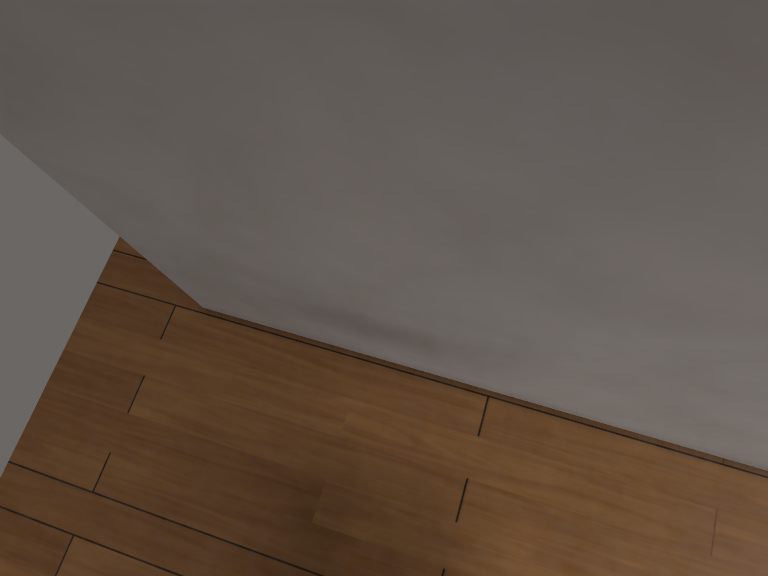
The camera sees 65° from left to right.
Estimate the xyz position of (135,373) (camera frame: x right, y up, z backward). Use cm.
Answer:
(-90.3, -31.1, -218.4)

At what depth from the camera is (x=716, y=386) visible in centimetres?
129.8

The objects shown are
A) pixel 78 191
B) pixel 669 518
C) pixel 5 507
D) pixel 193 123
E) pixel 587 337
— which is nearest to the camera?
pixel 193 123

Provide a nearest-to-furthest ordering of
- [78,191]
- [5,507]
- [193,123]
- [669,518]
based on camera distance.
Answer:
[193,123], [78,191], [669,518], [5,507]

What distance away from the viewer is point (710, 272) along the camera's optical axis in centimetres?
85.3

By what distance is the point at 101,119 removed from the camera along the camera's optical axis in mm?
1002

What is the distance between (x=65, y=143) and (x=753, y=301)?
122.4 centimetres

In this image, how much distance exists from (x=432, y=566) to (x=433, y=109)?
1.601 metres

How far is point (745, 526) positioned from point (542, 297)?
1292mm

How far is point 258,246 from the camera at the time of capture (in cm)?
137.2

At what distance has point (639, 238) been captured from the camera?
827mm

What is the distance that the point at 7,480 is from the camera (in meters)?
2.090

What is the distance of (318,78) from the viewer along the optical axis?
713 millimetres

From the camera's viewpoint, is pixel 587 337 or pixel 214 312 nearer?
pixel 587 337

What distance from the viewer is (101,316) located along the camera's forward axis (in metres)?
2.275

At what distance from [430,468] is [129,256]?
1.406 m

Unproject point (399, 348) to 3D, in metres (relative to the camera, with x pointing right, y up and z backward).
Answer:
(0.049, -0.190, -1.884)

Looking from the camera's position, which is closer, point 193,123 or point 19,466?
point 193,123

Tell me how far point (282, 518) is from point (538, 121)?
1684 millimetres

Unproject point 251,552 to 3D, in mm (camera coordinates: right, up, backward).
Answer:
(-428, -854, -1940)

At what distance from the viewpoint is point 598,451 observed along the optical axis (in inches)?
76.95

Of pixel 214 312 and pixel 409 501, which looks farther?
pixel 214 312

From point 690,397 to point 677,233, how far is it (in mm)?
801
